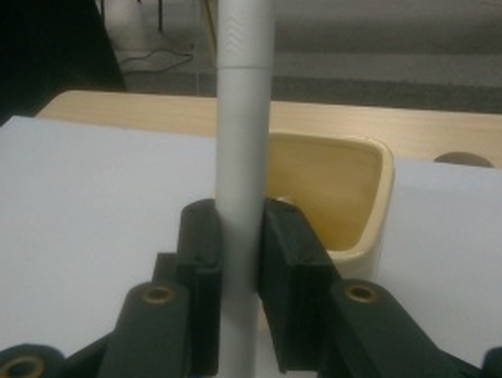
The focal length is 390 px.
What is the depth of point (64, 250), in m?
0.359
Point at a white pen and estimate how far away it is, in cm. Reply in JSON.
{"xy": [242, 151], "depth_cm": 8.8}
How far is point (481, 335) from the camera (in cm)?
23.6
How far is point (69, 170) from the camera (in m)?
0.438
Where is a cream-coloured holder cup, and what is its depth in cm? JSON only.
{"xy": [356, 198], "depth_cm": 23.9}
